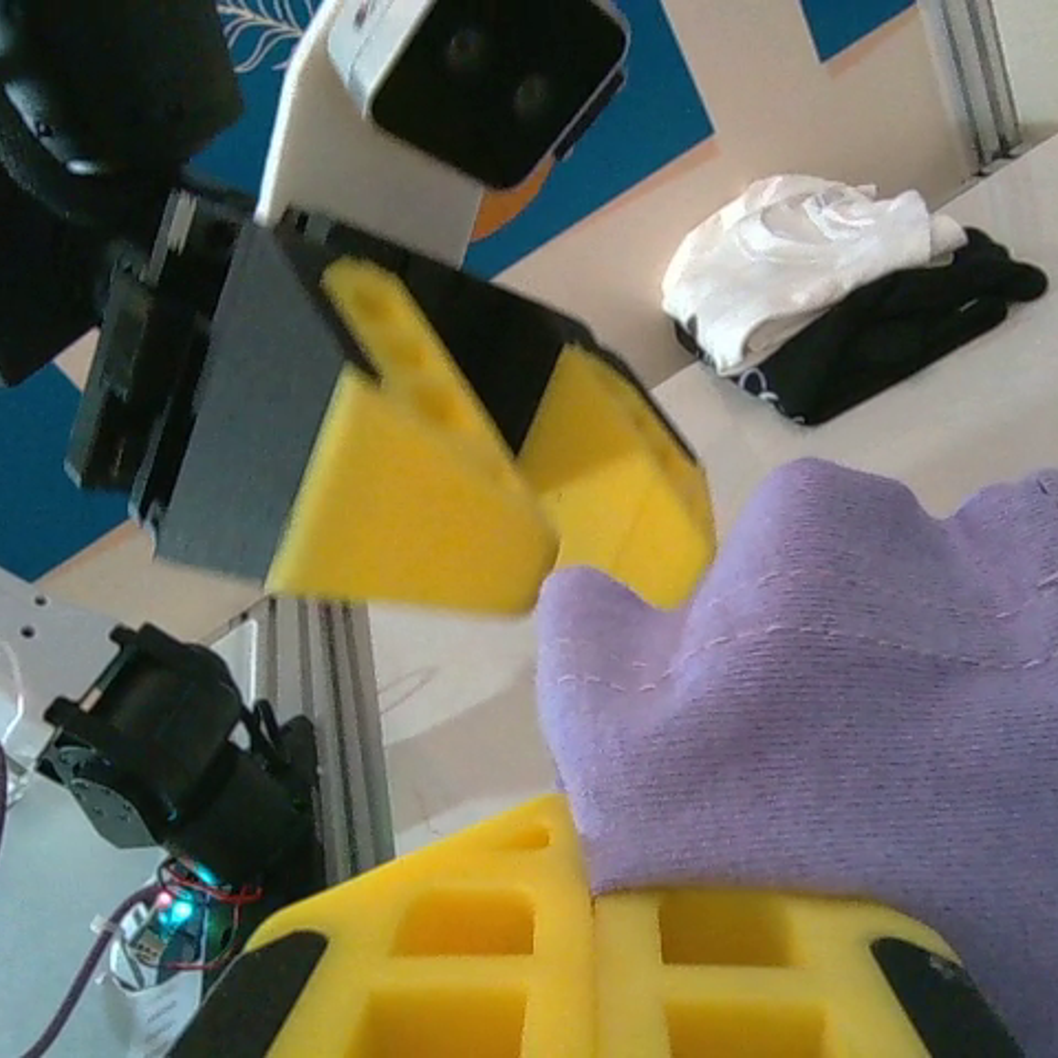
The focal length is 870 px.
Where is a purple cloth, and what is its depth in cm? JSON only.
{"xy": [1003, 717], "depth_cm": 7.7}
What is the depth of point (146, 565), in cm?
72.0
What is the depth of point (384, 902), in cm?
6.8
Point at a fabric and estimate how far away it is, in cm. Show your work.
Pixel: (794, 243)
Edge pixels: (677, 318), (885, 199)
Size in pixels = √((885 - 677)² + (318 - 199)²) = 240 px
True size ≈ 17.3 cm
Depth = focal length × true size / size in pixels = 870 × 17.3 / 240 = 62.7 cm
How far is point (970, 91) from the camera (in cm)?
75.8
